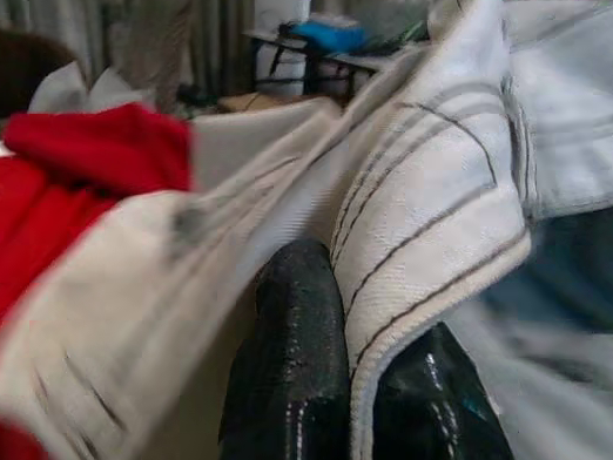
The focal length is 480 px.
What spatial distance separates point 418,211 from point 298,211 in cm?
3.0

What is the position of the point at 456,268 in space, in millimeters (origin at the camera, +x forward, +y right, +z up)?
(67, 21, -5)

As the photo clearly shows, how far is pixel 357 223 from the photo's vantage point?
0.076 metres

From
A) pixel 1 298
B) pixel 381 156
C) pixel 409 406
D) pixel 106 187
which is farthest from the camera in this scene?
pixel 106 187

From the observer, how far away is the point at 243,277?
0.092m

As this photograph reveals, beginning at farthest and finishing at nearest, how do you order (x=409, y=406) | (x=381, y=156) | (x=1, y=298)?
1. (x=1, y=298)
2. (x=381, y=156)
3. (x=409, y=406)

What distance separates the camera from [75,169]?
36.3cm

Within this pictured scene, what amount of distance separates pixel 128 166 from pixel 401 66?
0.301 m

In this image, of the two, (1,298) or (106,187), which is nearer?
(1,298)

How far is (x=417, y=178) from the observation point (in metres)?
0.075

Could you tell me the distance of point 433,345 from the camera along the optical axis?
0.200ft

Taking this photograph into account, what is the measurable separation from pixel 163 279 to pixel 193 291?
0.016 metres

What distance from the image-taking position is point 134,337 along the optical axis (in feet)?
0.362

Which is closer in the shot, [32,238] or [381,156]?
[381,156]

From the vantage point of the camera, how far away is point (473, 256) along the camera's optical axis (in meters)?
0.068

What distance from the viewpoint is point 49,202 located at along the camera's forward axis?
0.354 metres

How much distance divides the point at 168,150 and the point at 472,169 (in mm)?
301

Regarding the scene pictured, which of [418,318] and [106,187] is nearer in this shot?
[418,318]

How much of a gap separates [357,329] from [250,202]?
2.42 inches

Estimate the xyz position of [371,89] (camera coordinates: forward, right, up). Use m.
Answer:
(0.102, 0.014, 0.030)

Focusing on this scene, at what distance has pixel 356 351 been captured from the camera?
0.206ft

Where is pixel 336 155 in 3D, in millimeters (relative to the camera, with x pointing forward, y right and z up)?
(95, 6, 15)

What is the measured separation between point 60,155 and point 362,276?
367 mm
